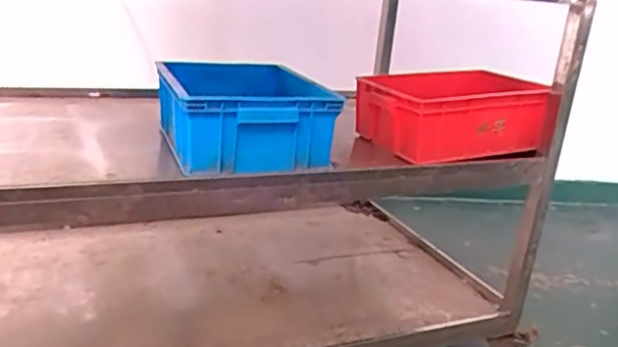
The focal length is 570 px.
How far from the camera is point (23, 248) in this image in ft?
5.17

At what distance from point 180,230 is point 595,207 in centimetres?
175.6

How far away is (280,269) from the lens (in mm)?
1630

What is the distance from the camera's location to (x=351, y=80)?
6.842ft

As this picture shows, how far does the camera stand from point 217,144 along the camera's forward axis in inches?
41.13

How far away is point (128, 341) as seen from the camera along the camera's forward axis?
1.25 m

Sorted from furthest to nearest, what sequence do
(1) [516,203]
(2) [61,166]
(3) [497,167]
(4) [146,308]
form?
(1) [516,203] → (4) [146,308] → (3) [497,167] → (2) [61,166]

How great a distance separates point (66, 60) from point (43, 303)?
740 millimetres

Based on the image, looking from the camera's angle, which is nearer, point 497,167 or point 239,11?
point 497,167

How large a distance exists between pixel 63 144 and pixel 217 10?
41.51 inches

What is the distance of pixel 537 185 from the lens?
53.62 inches

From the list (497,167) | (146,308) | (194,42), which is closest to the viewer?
(497,167)

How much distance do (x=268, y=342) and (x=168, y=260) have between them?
0.47m

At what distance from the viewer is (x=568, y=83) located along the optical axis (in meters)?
1.28

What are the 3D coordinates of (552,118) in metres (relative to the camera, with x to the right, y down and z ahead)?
(0.540, -0.123, 1.269)

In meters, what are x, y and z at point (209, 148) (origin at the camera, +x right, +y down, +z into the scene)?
(-0.182, -0.046, 1.045)

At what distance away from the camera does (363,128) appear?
1.46 metres

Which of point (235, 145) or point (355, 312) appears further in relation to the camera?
point (355, 312)

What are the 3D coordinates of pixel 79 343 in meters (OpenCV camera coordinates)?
(-0.503, 0.374, 1.258)

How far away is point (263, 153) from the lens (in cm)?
110.9

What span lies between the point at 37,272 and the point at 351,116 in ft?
2.99

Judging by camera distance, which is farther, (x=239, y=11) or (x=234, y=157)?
(x=239, y=11)

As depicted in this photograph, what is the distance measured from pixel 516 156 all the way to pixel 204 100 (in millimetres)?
706
